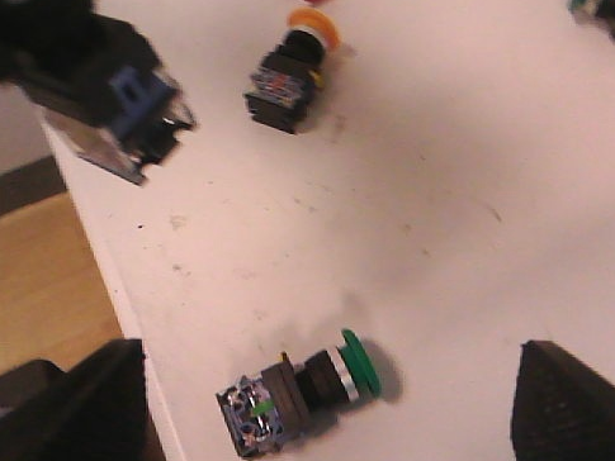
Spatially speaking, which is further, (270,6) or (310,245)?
(270,6)

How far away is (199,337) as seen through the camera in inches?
14.32

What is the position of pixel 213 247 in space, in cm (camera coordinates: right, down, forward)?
(-5.8, 1.1, 39.0)

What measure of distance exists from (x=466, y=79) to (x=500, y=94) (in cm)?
2.6

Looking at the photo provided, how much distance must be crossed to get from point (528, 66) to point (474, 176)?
0.102 m

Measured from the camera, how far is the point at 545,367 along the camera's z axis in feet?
0.332

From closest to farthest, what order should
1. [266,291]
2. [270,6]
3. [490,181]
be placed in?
[266,291] < [490,181] < [270,6]

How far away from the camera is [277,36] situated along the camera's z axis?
46.4 centimetres

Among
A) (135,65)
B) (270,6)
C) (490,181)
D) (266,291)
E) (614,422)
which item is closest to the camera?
(614,422)

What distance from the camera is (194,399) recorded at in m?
0.347

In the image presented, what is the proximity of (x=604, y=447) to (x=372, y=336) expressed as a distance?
0.277 metres

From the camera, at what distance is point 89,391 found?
9.2 centimetres

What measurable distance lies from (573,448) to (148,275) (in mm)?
322

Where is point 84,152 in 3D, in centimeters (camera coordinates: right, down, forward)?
(-6.8, -2.4, 19.4)

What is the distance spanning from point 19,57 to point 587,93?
1.246ft

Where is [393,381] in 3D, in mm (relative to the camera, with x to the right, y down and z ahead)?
(48, 84, 346)

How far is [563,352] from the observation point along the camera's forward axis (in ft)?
0.355

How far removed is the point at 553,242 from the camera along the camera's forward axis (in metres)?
0.380

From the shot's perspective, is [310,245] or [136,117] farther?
[310,245]

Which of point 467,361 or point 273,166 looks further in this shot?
point 273,166

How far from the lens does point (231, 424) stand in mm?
314

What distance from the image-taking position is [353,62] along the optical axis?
450 millimetres
